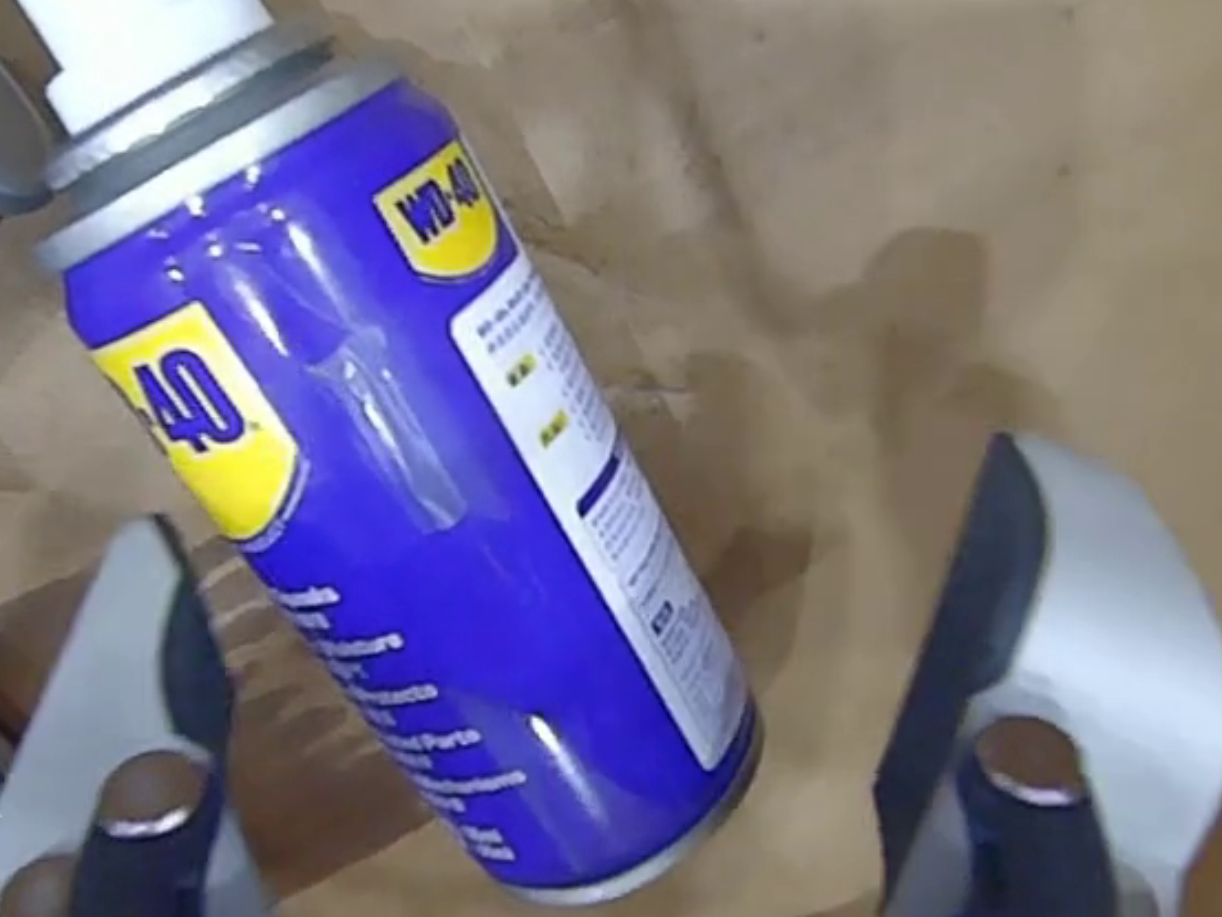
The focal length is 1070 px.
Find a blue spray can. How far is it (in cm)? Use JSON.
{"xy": [290, 264], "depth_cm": 9.9}
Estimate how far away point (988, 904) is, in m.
0.074
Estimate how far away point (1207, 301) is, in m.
0.147
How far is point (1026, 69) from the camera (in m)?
0.132
